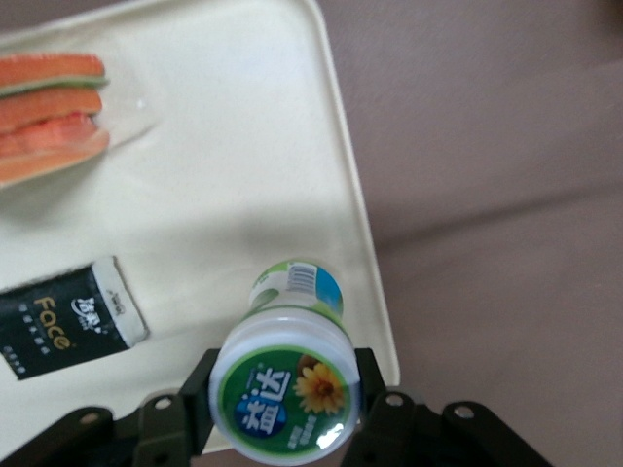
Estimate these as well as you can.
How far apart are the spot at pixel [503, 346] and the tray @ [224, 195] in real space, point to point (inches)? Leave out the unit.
7.9
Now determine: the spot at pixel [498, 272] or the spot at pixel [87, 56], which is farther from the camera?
spot at pixel [498, 272]
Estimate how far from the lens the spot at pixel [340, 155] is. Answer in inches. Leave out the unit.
8.4
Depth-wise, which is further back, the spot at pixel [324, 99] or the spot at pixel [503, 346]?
spot at pixel [503, 346]
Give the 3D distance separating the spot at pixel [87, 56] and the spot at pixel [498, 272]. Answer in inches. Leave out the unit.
10.3
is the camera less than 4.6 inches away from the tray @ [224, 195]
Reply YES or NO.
NO
